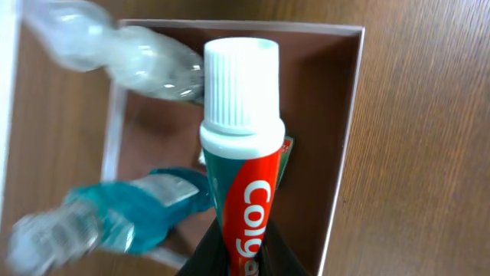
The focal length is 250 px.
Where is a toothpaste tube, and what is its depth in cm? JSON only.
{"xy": [242, 126], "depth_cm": 5.6}
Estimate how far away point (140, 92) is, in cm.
17.7
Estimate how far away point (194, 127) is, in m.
0.290
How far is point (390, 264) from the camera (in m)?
0.234
